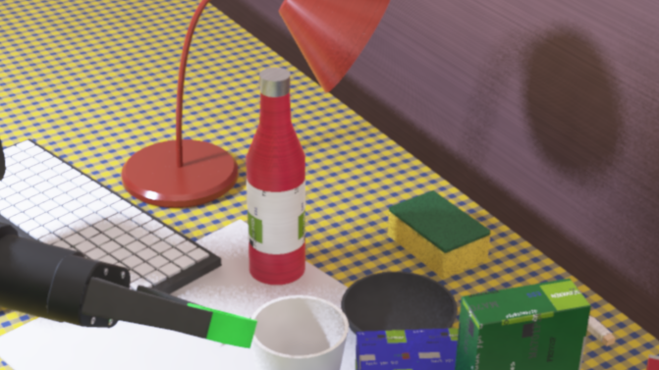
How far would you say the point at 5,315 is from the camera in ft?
3.905

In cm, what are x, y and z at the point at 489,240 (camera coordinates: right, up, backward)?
(17.2, -6.0, -126.8)

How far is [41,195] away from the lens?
134.5 cm

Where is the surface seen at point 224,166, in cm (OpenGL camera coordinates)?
(-12.5, 2.2, -140.8)

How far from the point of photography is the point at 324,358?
0.999 metres

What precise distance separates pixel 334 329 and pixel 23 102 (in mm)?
707

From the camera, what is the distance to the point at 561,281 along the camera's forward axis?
0.943 meters

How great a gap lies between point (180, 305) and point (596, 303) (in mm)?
588

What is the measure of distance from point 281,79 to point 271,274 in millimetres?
218

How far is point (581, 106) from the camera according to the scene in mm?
1421

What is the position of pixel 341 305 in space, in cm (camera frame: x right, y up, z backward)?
(1.1, -11.8, -115.3)

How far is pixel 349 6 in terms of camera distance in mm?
1237

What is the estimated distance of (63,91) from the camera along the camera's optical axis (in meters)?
1.604

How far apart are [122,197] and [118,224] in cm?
5.7

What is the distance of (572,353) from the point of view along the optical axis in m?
0.939

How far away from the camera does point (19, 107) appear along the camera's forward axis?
1.564m

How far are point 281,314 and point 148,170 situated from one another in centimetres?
40.0
